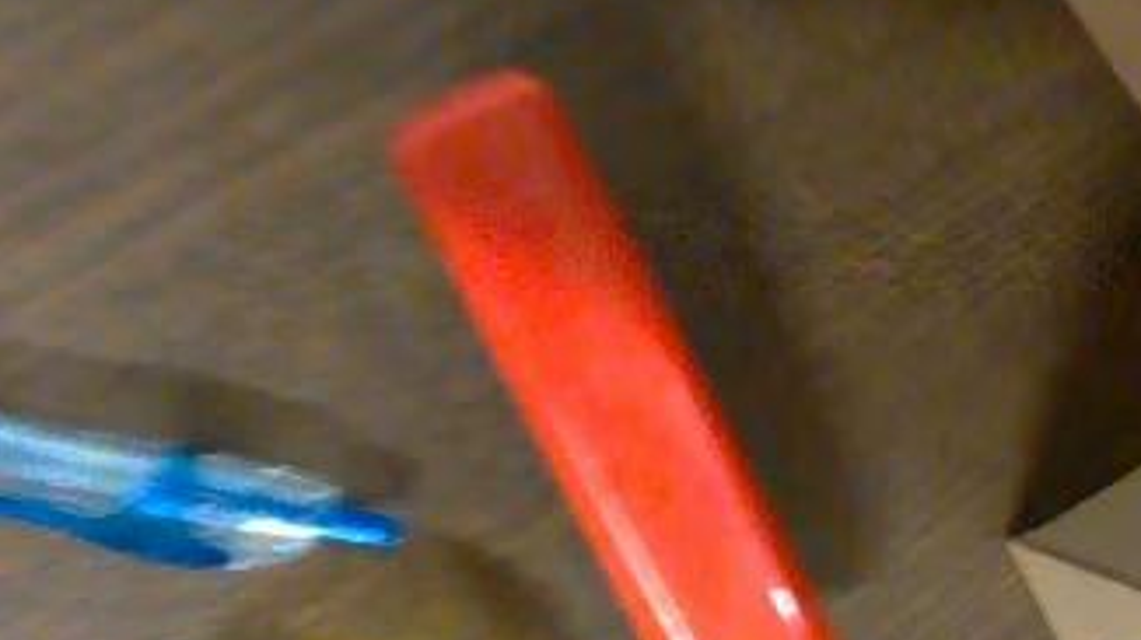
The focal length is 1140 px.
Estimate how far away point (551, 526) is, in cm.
16.8
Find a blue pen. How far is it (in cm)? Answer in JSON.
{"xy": [180, 508], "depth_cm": 15.1}
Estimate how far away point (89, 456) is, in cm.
15.1
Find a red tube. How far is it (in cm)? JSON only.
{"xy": [512, 201], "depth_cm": 13.0}
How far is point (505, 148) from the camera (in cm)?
13.0
